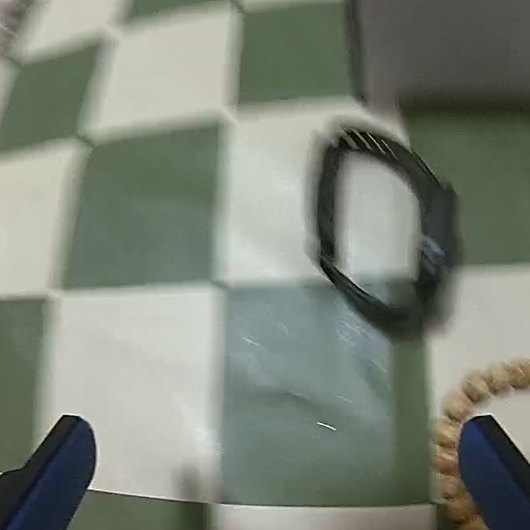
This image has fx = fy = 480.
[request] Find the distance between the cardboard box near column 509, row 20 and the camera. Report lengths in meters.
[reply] 0.136 m, roughly.
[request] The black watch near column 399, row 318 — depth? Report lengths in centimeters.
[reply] Roughly 15.9 cm.
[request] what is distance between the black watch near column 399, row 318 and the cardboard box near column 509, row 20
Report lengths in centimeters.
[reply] About 11.3 cm apart.
